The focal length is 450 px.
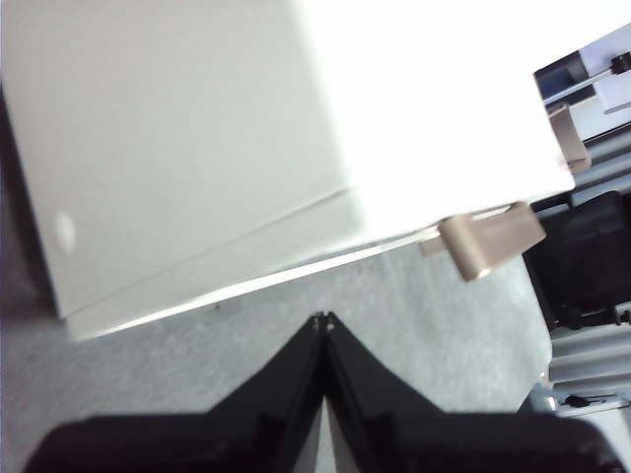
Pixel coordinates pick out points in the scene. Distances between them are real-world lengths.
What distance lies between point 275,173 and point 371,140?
0.030 m

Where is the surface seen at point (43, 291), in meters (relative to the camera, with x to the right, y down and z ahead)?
(-0.144, 0.028, 0.232)

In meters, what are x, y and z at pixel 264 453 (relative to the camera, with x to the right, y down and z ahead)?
(-0.008, 0.029, 0.060)

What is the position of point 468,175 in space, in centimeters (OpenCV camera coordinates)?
(5.2, -2.2, 16.1)

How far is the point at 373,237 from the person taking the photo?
0.122 metres

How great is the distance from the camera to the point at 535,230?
24.0 cm

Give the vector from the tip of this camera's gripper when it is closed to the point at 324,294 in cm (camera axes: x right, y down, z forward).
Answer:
(0.1, 2.3, 28.6)

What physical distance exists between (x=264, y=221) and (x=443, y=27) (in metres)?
0.107

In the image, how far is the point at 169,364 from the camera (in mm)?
273

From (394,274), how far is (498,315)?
31.4cm

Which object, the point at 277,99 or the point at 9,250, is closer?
the point at 277,99

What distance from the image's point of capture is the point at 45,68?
0.196m

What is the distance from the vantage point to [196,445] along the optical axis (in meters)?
0.053

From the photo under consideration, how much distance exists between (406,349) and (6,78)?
0.415m

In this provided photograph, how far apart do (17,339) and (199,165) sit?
0.146 meters

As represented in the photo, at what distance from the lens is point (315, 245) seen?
0.126 meters

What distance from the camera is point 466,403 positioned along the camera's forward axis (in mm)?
558

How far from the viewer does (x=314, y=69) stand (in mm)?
121

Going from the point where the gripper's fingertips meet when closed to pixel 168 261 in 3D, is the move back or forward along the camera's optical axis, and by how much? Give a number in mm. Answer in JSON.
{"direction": "forward", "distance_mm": 39}

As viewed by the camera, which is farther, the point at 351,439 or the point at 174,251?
the point at 174,251

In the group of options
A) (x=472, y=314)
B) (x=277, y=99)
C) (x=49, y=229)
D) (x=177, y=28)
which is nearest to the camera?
(x=277, y=99)

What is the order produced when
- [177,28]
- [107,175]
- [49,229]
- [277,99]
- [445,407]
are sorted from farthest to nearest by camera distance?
[445,407] → [49,229] → [107,175] → [177,28] → [277,99]

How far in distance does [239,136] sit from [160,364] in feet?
0.601

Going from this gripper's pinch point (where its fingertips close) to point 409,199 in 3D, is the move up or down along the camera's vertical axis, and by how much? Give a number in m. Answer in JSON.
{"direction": "up", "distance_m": 0.041}

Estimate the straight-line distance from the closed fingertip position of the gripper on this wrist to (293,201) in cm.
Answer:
4.1

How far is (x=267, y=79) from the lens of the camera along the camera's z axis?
131 millimetres

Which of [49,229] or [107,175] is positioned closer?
[107,175]
